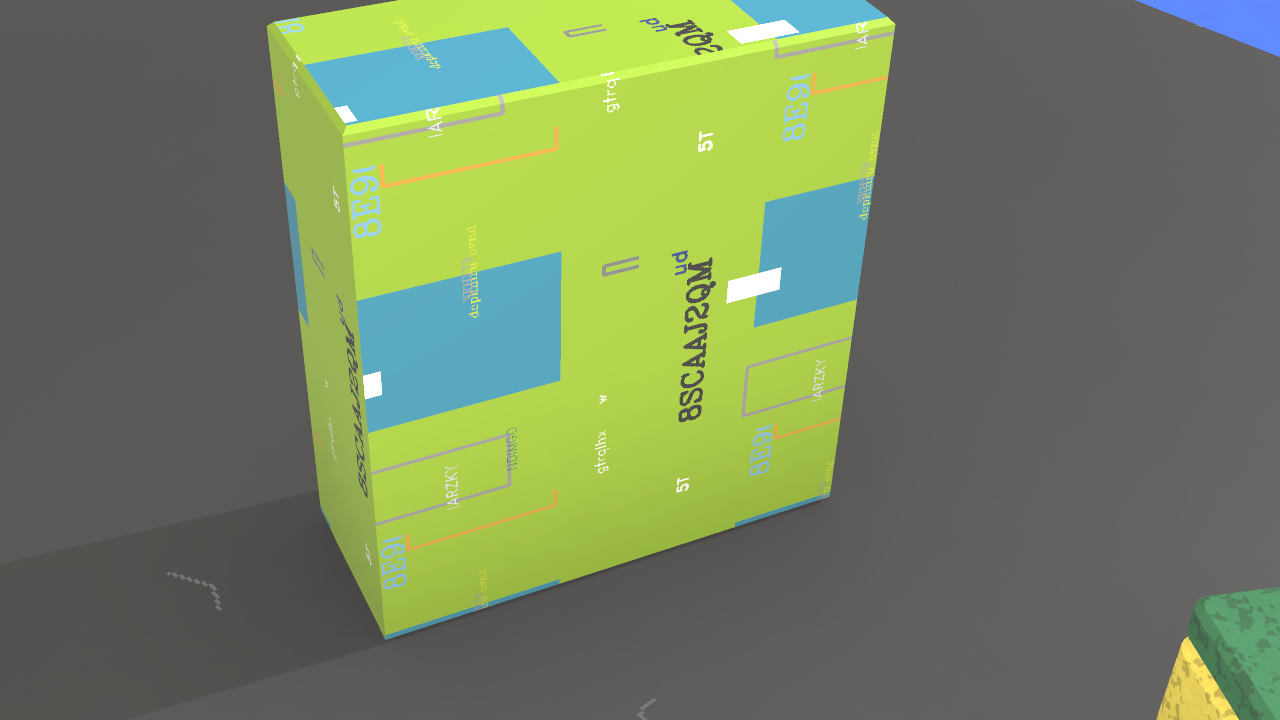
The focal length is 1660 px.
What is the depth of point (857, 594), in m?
0.254
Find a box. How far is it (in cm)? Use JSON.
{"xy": [571, 275], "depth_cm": 21.9}
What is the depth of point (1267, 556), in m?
0.264
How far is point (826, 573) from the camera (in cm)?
25.7
